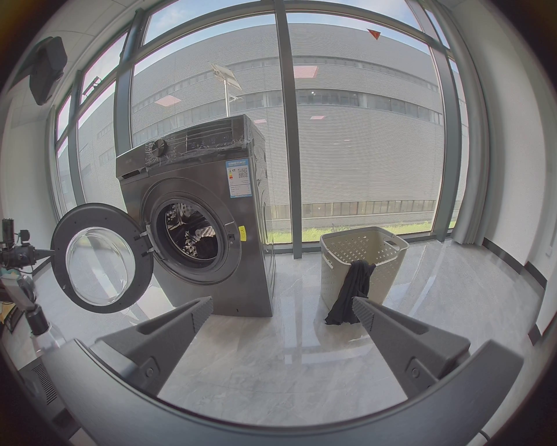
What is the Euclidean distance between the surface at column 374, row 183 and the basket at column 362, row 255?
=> 60.1 cm
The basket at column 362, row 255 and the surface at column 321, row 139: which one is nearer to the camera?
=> The basket at column 362, row 255
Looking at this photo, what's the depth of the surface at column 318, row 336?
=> 56.2 cm
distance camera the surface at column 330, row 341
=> 53.3 cm
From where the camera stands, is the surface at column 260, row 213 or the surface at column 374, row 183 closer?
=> The surface at column 260, row 213
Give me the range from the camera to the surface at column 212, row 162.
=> 40.7 cm
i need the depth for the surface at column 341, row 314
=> 54.4 cm
